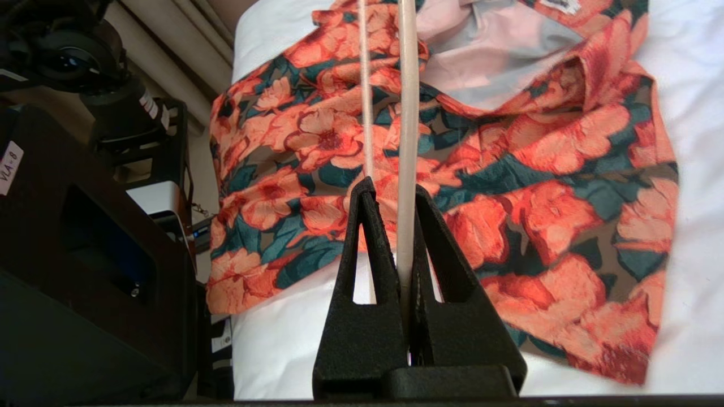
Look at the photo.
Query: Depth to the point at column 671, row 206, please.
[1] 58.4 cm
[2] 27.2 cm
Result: [2] 27.2 cm
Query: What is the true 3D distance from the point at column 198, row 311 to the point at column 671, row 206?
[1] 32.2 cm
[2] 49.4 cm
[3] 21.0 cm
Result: [2] 49.4 cm
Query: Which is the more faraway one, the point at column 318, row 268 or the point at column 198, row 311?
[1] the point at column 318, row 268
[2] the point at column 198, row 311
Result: [2] the point at column 198, row 311
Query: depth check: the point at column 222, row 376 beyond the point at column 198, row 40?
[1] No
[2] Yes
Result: [1] No
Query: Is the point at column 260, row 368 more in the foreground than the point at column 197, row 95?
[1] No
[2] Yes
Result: [2] Yes
